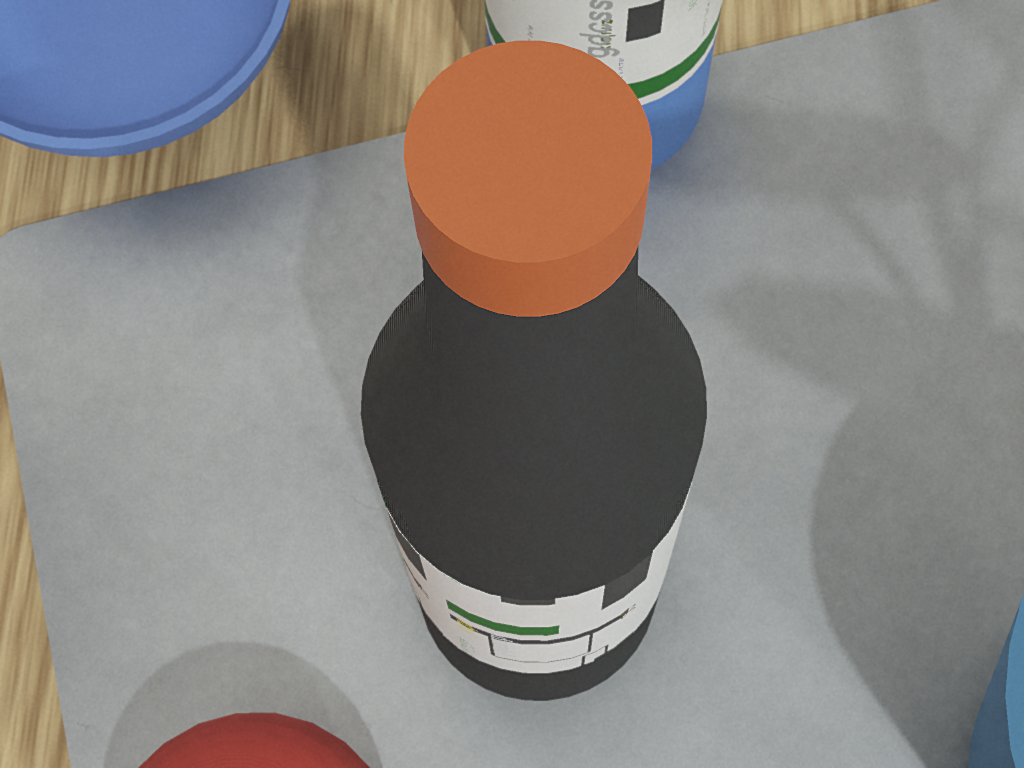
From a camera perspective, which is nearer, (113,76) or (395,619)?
(395,619)

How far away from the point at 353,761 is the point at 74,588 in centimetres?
10.0

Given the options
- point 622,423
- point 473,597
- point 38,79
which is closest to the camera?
point 622,423

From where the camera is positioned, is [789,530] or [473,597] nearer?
[473,597]

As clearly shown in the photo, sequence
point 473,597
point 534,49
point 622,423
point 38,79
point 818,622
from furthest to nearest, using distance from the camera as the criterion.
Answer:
point 38,79 > point 818,622 > point 473,597 > point 622,423 > point 534,49

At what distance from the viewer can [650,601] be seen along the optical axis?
35.9 centimetres

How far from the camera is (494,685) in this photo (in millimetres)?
398

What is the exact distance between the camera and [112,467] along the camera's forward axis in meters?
0.431

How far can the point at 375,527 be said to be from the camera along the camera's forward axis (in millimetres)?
424

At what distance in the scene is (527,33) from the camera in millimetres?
396

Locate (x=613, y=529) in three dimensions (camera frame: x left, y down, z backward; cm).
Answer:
(-1.7, 2.4, -27.4)

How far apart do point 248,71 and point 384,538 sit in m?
0.126

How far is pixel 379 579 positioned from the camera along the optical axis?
419 millimetres

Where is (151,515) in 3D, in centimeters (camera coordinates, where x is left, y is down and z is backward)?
(9.2, 3.4, -42.6)

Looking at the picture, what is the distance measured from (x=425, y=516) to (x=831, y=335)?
19.3cm

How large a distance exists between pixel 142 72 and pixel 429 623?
0.185 metres

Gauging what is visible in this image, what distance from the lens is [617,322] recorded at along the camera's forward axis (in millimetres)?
229

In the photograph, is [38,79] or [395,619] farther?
[38,79]

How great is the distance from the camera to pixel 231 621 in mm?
416

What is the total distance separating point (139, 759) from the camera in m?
0.405

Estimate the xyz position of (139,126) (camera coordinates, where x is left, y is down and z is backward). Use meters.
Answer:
(0.103, -0.071, -0.459)

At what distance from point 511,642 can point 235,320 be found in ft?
0.477

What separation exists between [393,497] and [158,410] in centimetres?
17.0
